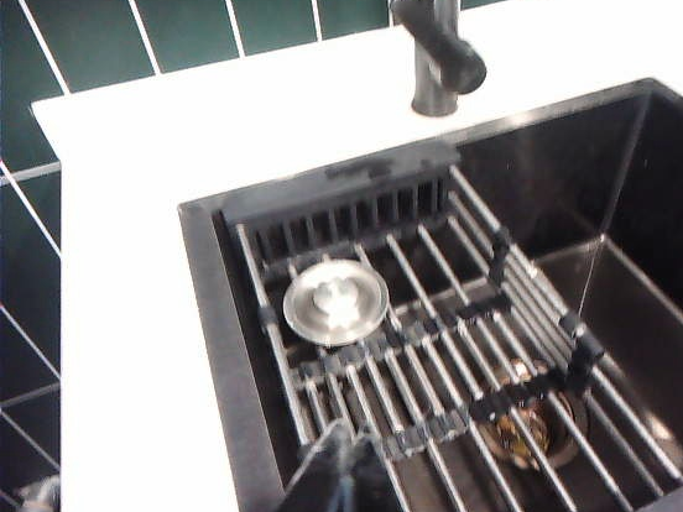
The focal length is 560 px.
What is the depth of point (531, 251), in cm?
67.3
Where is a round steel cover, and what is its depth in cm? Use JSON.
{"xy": [337, 299], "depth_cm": 45.7}
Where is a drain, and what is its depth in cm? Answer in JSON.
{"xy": [504, 438], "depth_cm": 54.5}
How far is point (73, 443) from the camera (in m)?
0.325
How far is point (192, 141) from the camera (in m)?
0.543
